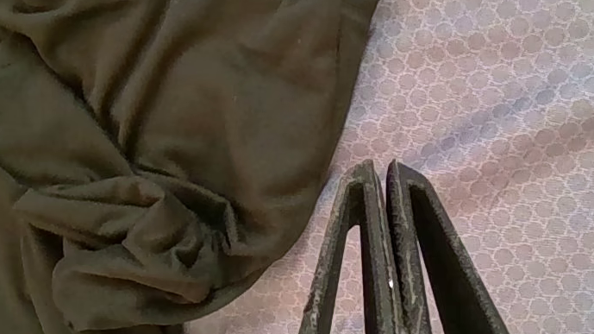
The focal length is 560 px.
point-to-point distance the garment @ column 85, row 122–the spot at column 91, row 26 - 4.3 centimeters
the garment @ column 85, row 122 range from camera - 26.4 centimeters
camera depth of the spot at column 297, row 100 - 22.8 centimeters
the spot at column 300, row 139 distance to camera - 22.7 centimeters
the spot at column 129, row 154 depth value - 26.7 centimeters
